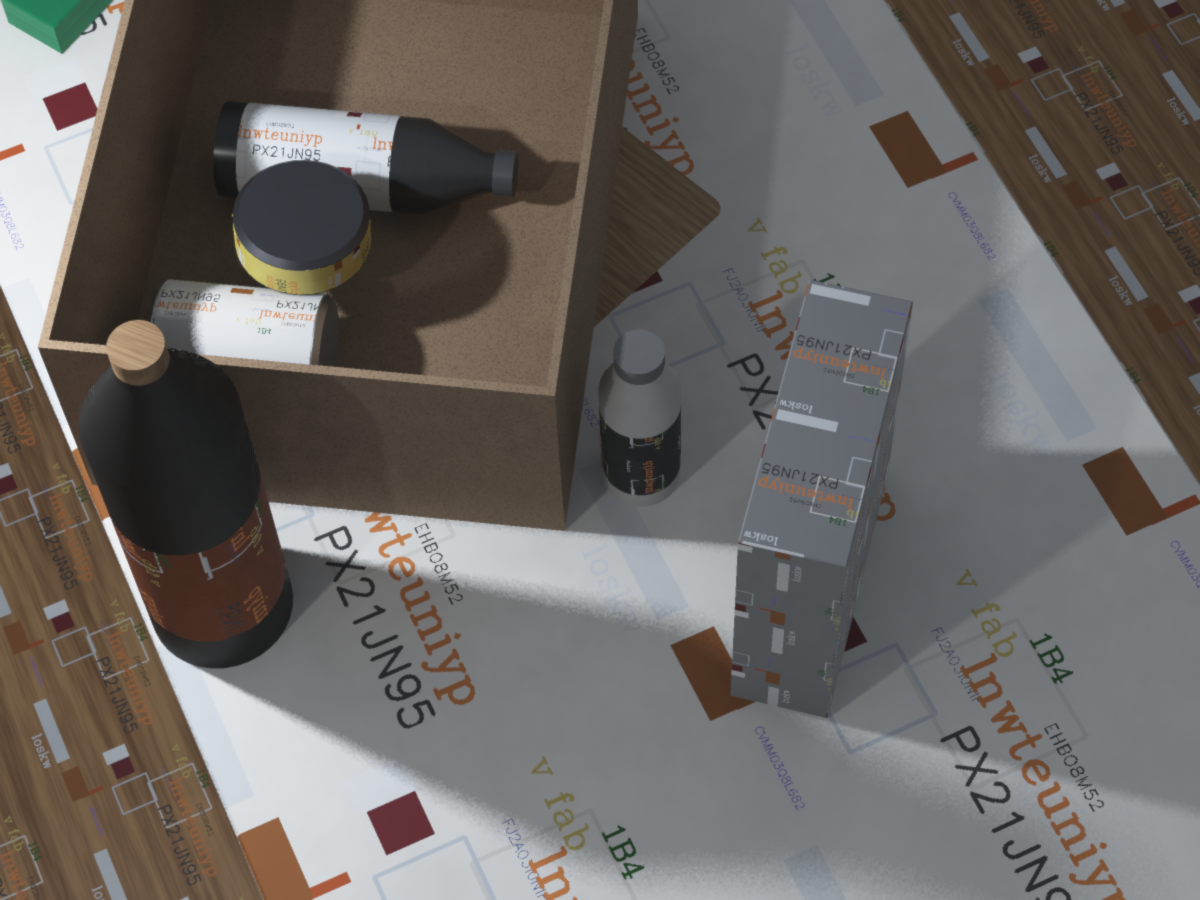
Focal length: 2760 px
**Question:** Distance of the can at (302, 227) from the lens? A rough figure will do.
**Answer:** About 1.7 m

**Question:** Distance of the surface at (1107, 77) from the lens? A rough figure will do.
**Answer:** About 2.9 m

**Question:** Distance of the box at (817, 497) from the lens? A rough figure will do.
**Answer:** About 1.5 m

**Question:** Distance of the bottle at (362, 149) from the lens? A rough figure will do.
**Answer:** About 1.8 m

